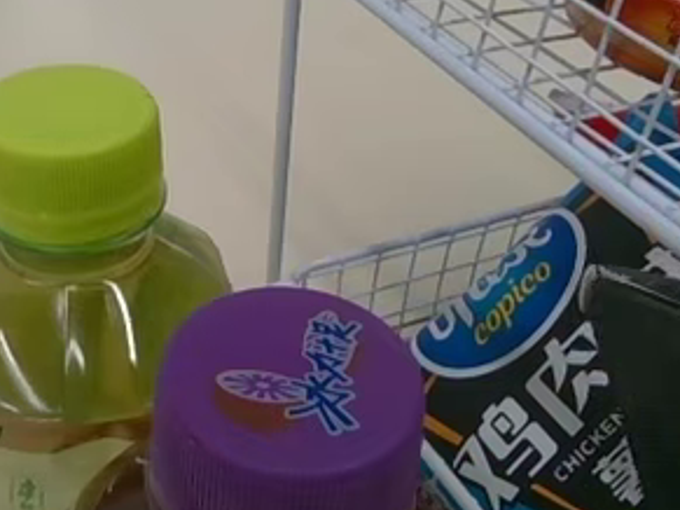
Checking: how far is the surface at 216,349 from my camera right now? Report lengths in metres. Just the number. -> 0.10
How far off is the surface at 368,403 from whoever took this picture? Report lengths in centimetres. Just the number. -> 10
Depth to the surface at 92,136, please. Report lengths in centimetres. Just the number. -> 13
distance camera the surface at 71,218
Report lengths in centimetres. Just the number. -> 13
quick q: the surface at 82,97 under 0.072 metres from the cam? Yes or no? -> No
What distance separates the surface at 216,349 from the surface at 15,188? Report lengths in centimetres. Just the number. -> 5
